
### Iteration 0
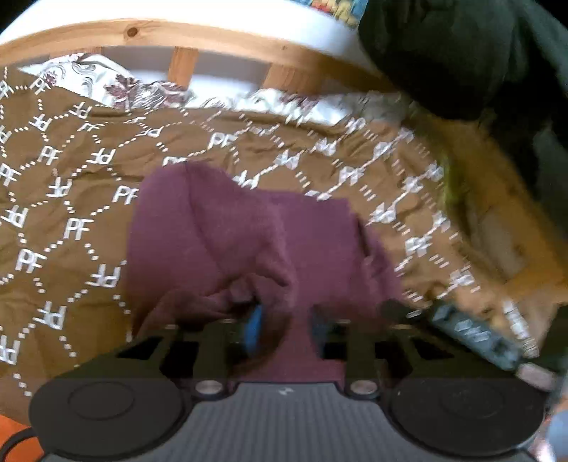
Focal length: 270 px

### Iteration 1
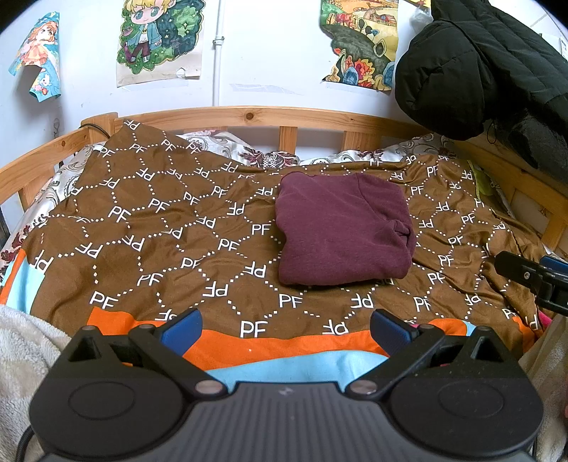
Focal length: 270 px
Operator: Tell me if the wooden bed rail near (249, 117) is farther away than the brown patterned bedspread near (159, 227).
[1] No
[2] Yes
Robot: 2
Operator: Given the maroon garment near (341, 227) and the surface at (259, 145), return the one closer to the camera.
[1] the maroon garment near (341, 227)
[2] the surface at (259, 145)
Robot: 1
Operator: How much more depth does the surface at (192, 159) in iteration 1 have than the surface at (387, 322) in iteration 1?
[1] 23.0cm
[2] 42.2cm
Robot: 2
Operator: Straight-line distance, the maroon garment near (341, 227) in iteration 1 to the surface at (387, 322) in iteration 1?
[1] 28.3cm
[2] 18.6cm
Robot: 1
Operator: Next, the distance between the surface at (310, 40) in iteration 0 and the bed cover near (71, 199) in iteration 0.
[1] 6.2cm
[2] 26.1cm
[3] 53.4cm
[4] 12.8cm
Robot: 3
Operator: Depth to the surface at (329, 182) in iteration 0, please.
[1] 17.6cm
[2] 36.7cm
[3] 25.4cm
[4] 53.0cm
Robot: 2
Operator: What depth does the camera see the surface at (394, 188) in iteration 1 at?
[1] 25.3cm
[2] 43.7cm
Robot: 2
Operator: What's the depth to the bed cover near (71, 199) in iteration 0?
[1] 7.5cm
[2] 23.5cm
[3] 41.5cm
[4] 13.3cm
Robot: 2
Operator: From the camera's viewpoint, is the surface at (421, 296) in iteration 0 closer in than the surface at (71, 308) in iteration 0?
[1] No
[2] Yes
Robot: 1
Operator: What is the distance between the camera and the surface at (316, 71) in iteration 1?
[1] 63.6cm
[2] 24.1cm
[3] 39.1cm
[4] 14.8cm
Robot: 1
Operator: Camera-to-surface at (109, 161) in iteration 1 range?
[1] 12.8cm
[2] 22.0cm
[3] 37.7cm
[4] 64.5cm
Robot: 3
